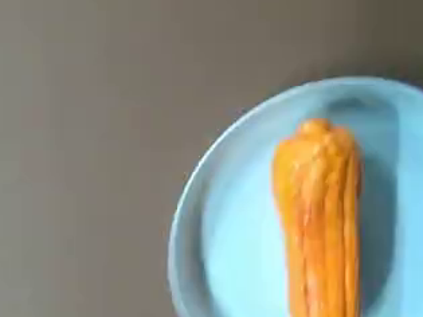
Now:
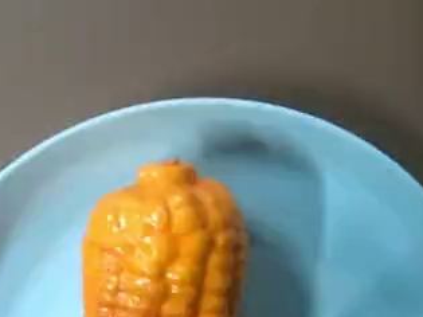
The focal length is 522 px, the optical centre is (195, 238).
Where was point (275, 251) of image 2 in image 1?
[372, 164]
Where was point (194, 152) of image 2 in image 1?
[321, 112]
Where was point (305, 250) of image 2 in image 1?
[390, 161]
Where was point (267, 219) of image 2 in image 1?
[366, 145]
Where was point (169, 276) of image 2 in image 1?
[327, 180]
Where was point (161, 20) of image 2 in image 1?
[295, 35]
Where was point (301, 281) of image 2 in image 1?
[389, 180]
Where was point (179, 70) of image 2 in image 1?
[307, 63]
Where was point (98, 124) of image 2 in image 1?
[271, 103]
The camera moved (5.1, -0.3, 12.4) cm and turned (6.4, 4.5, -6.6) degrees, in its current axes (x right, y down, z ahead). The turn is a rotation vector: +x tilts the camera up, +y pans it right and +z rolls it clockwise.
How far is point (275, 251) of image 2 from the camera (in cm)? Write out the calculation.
Match in image 1: (372, 164)
Lens distortion: small
Without the rotation = (372, 164) rotated by (-6.4, -4.5, 6.6) degrees = (330, 242)
Disparity in x = 330 - 275 = 55 px
Pixels from centre = 330 - 195 = 135 px
Depth = (focal length * move right - pixels from centre * move ahead) / disparity = (522 * 5.1 - 135 * 12.4) / 55 = (2662.2 - 1674) / 55 = 988.2 / 55 = 18.0 cm
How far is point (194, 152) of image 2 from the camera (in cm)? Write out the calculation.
Match in image 1: (321, 112)
Lens distortion: small
Without the rotation = (321, 112) rotated by (-6.4, -4.5, 6.6) degrees = (286, 186)
Disparity in x = 286 - 194 = 92 px
Pixels from centre = 286 - 195 = 91 px
Depth = (focal length * move right - pixels from centre * move ahead) / disparity = (522 * 5.1 - 91 * 12.4) / 92 = (2662.2 - 1128.4) / 92 = 1533.8 / 92 = 16.7 cm
